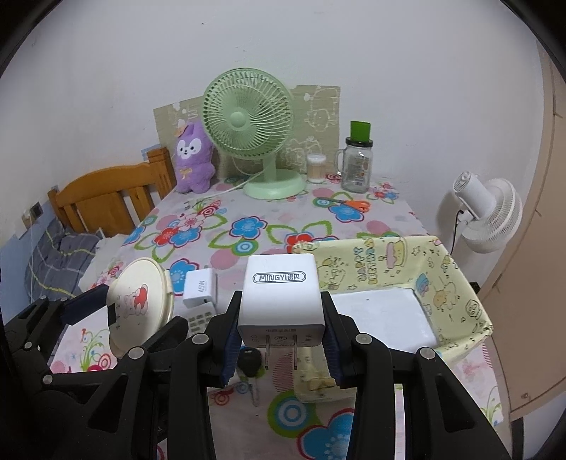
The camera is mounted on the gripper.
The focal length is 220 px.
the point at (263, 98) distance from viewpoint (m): 0.35
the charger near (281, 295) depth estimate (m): 0.10
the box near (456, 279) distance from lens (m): 0.19
